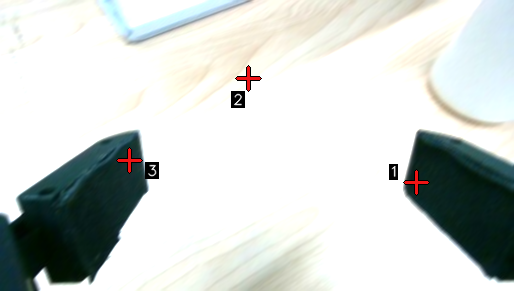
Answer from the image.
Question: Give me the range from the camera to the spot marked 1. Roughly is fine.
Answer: Roughly 3 inches.

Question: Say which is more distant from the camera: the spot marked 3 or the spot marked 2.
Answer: The spot marked 2.

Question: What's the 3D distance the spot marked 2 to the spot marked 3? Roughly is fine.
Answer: Roughly 6 inches.

